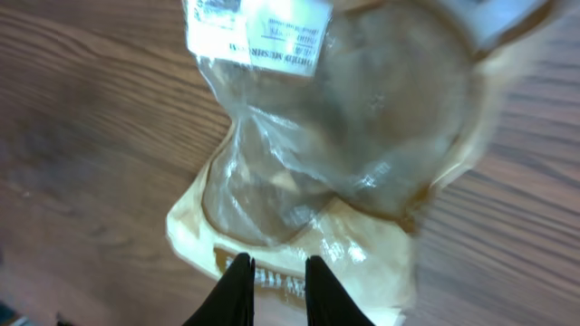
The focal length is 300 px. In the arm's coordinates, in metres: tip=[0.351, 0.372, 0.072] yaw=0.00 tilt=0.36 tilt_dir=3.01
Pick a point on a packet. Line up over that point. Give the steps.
Packet: at (359, 84)
Spot straight below the gripper: (333, 182)
Gap right in the picture ≈ 0.009 m
Gap up in the picture ≈ 0.050 m
Picture right, in the arm's axes = (cos(yaw), sin(yaw)) = (cos(0.00), sin(0.00)) = (1.000, 0.000)
Picture up, in the arm's axes = (-sin(yaw), cos(yaw)) = (0.000, 1.000)
Move = gap right · picture right + gap up · picture up = 0.009 · (1.000, 0.000) + 0.050 · (0.000, 1.000) = (0.009, 0.050) m
Goal = tip + move = (0.351, 0.372) + (0.009, 0.050) = (0.360, 0.422) m
Length of the move = √(0.009² + 0.050²) = 0.051 m
Lined up before the move (within 0.02 m)? 0.051 ≥ 0.02, so no
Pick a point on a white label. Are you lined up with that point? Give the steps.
White label: at (255, 35)
Spot straight below the gripper: (333, 182)
Gap right in the picture ≈ -0.025 m
Gap up in the picture ≈ 0.070 m
Picture right, in the arm's axes = (cos(yaw), sin(yaw)) = (cos(0.00), sin(0.00)) = (1.000, 0.000)
Picture up, in the arm's axes = (-sin(yaw), cos(yaw)) = (0.000, 1.000)
Move = gap right · picture right + gap up · picture up = -0.025 · (1.000, 0.000) + 0.070 · (0.000, 1.000) = (-0.025, 0.070) m
Goal = tip + move = (0.351, 0.372) + (-0.025, 0.070) = (0.326, 0.442) m
Length of the move = √((-0.025)² + 0.070²) = 0.074 m
Lined up (within 0.02 m)? 0.074 ≥ 0.02, so no
